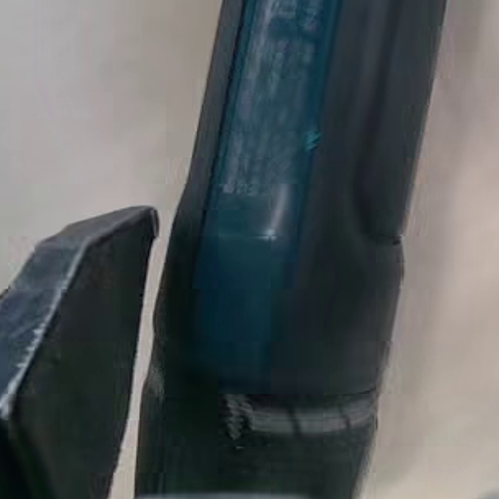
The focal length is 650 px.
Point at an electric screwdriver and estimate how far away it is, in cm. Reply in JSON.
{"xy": [284, 256], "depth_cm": 8.2}
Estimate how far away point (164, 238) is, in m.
0.127
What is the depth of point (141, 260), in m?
0.096
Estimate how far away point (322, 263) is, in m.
0.084
